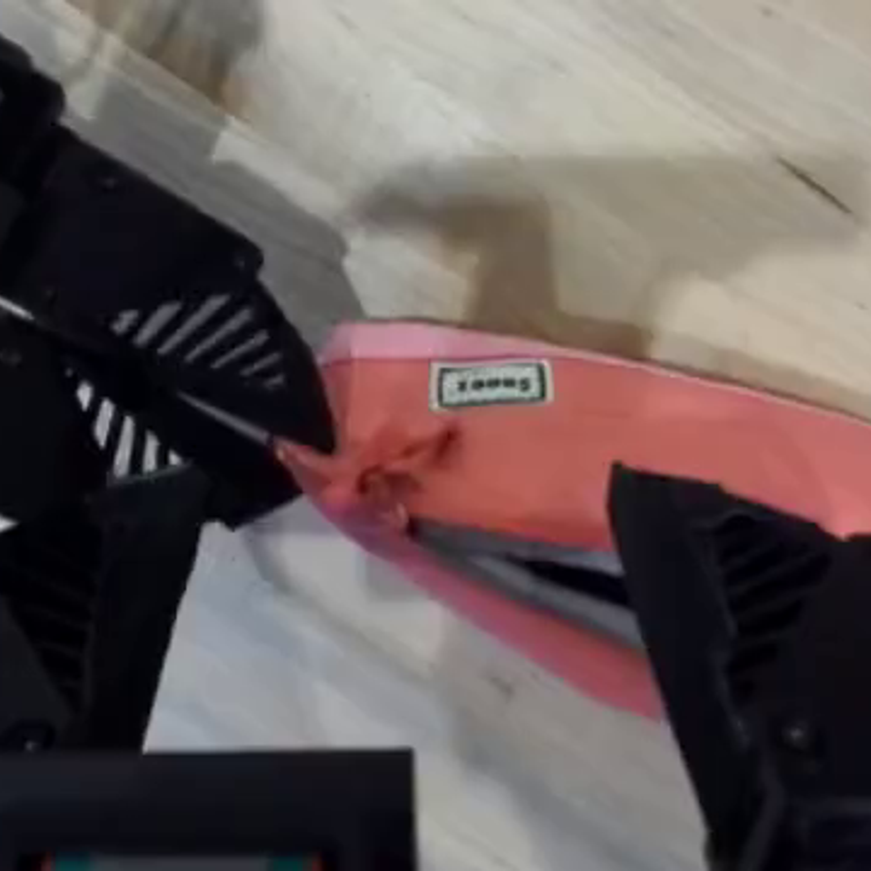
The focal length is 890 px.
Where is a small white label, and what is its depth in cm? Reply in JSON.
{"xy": [504, 383], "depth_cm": 26.8}
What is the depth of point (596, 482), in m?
0.235
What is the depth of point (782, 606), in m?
0.128
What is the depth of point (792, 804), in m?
0.097
